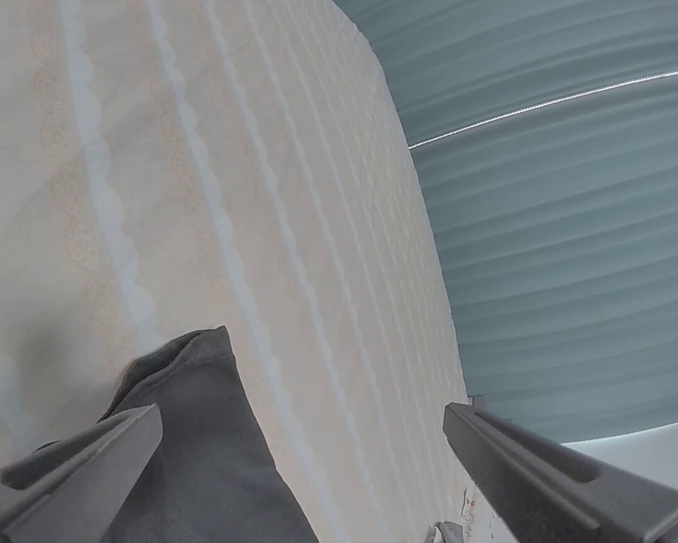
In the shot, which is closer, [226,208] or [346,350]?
[226,208]

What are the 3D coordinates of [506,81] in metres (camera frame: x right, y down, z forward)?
(0.733, -0.791, 1.116)

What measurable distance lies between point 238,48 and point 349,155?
0.246 m

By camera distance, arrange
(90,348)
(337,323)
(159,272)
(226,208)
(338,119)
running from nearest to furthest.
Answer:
(90,348) → (159,272) → (226,208) → (337,323) → (338,119)

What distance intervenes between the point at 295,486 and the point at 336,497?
7.5 centimetres

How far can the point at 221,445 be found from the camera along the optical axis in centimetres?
16.3

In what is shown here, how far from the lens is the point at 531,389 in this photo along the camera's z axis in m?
1.478

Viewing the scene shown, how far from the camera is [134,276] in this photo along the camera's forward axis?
14.3 cm

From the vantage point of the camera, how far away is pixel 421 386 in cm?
59.9

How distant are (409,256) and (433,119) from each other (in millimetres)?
910

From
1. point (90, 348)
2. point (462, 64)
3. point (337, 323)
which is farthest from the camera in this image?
point (462, 64)

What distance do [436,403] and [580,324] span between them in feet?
3.598

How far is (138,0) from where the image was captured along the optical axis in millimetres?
154

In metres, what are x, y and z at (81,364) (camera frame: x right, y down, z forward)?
(-0.116, 0.044, 0.109)

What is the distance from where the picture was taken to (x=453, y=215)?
138.0 centimetres

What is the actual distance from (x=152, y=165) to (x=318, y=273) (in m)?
0.194

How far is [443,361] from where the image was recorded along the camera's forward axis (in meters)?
0.853

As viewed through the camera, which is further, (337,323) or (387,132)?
(387,132)

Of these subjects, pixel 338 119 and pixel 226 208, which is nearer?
pixel 226 208

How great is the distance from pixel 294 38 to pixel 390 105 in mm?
635

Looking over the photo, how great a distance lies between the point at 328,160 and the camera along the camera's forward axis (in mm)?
394

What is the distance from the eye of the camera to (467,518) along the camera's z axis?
0.870 m

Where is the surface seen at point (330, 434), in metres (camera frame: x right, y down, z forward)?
(-0.006, 0.159, 0.282)
